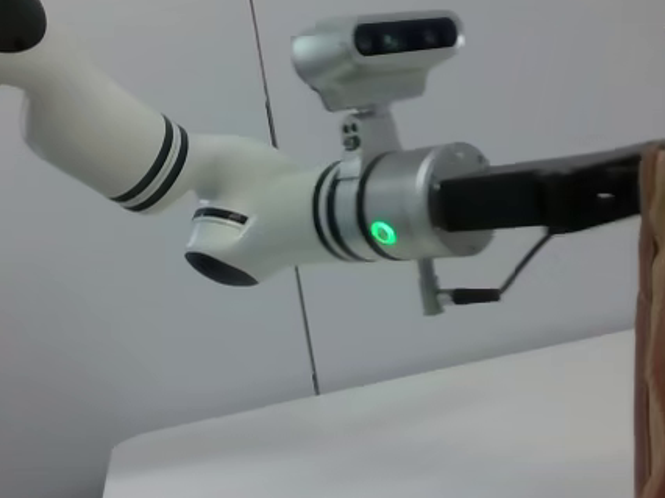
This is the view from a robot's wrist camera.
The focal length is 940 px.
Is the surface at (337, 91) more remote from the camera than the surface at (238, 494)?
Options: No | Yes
No
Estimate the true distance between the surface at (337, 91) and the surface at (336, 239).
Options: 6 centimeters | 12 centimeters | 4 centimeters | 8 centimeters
8 centimeters
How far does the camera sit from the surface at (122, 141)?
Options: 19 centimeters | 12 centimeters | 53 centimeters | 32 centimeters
53 centimeters
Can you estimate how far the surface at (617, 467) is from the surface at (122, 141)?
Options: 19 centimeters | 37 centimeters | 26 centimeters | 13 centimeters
37 centimeters
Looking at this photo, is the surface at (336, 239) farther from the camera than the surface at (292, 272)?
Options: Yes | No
No
